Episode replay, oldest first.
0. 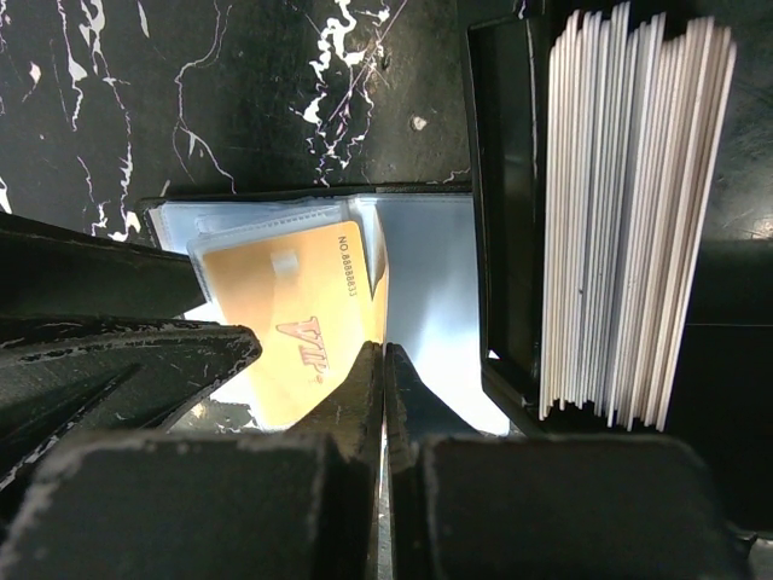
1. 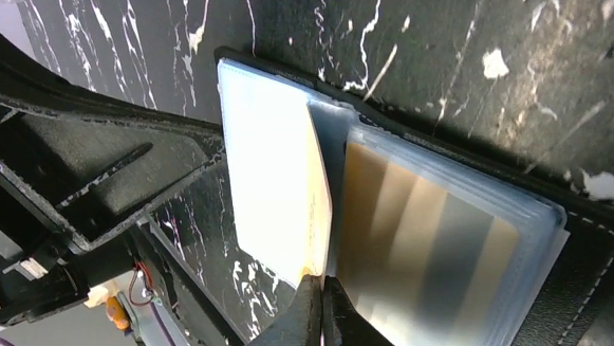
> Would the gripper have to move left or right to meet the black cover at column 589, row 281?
right
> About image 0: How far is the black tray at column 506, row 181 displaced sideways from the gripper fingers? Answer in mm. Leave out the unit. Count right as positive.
30
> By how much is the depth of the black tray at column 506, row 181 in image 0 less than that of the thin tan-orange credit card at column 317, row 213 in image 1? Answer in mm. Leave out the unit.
25
